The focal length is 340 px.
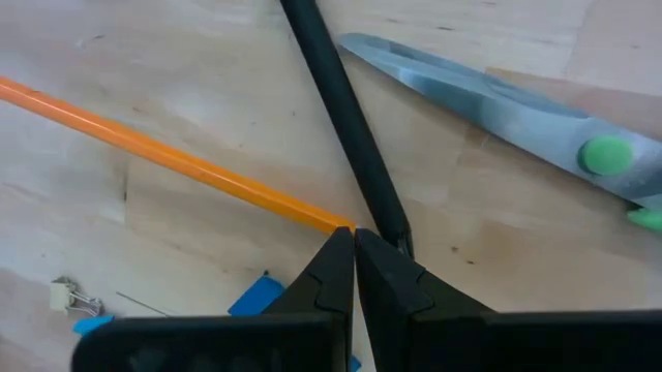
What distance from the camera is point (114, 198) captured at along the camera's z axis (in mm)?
142

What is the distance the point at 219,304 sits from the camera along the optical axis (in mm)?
137

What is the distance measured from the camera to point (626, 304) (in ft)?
0.320

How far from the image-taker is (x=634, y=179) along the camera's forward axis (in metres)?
0.088

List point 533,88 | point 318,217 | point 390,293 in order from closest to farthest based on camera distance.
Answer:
point 390,293 → point 533,88 → point 318,217

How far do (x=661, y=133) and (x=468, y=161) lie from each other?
0.048 m

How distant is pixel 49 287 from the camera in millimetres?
164

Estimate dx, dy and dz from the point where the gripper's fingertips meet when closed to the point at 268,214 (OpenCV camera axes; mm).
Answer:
(-33, -8, 14)

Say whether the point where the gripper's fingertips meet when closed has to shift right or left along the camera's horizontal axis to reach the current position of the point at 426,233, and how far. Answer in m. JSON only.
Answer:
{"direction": "right", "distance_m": 0.021}

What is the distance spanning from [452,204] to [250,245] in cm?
7.4

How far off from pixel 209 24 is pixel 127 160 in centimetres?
6.5

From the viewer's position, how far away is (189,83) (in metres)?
0.122

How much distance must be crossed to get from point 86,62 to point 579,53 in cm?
17.0

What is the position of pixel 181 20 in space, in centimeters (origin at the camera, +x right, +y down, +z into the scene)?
(-5.2, -5.9, 11.8)

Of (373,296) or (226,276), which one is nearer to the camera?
(373,296)

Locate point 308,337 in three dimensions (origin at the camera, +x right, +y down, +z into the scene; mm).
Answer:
(-2, 15, 34)

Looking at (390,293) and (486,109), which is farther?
(486,109)

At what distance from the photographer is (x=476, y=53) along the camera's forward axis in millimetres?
96

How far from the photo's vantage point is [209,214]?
0.131 m

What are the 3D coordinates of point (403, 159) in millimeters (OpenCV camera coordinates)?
(24, -9, 107)

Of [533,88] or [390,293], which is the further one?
[533,88]

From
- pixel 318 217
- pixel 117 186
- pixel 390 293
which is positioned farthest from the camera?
pixel 117 186

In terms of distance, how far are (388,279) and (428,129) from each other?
5.2 centimetres

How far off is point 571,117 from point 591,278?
0.158ft

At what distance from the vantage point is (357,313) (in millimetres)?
122

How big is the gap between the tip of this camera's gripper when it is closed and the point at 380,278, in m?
0.032

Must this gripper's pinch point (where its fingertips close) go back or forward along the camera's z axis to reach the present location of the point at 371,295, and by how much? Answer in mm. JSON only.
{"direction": "back", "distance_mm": 23}
